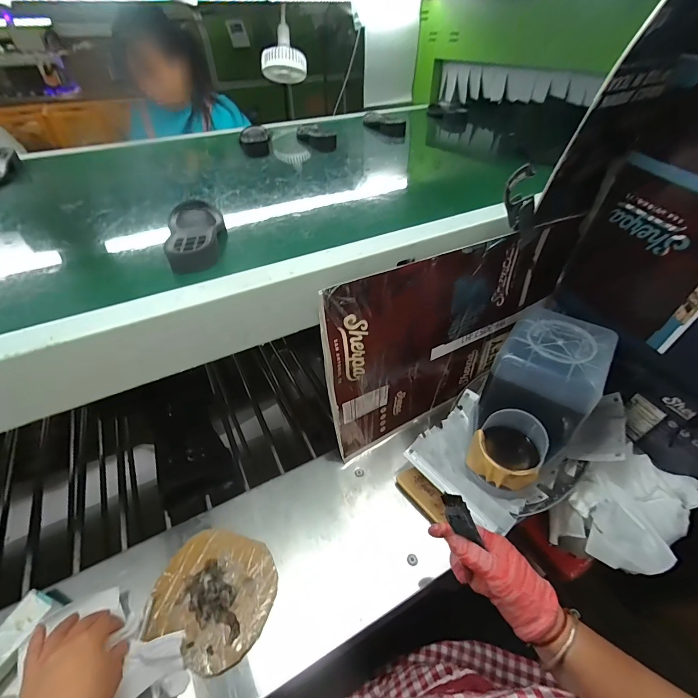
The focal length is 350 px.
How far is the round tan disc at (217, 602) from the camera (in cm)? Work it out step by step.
Opposite edges: (264, 543), (185, 665)
Real size ~ 18.9 cm
Size in the image = sqrt((264 - 185)**2 + (665 - 543)**2) = 145 px
Depth = focal length * real size / size in the image = 350 * 18.9 / 145 = 45.6 cm
